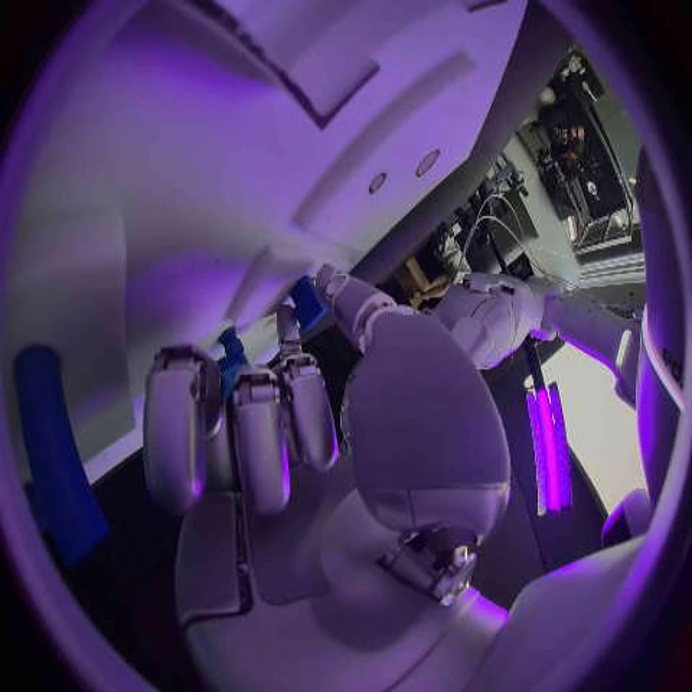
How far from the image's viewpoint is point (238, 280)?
0.091 metres

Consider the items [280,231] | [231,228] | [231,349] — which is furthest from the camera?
[231,349]

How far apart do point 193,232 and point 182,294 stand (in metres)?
0.027

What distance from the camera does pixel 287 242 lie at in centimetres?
9.7

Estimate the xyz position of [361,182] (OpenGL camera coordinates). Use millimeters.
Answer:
(11, 67, -87)

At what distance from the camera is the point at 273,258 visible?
0.098 metres

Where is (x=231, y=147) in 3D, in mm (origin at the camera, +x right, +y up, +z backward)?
(-30, 44, -38)

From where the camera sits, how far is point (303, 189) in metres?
0.073

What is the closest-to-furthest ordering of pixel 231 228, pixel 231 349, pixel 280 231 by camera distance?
1. pixel 231 228
2. pixel 280 231
3. pixel 231 349

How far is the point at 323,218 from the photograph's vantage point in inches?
3.72

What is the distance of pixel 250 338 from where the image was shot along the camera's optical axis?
17.6cm

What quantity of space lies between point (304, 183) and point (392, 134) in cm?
4.5

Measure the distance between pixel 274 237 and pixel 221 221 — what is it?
3.2cm

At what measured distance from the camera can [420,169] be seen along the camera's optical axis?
0.355 feet

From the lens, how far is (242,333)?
15.4cm

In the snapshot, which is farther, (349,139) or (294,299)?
(294,299)

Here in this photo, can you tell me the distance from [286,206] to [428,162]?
10.7 centimetres

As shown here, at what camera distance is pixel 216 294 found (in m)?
0.086

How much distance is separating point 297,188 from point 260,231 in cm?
2.2

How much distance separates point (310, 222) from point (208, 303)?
62mm

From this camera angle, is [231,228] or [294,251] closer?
[231,228]

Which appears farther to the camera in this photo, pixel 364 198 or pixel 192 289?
pixel 364 198

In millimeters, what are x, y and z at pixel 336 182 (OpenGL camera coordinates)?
(-2, 61, -78)
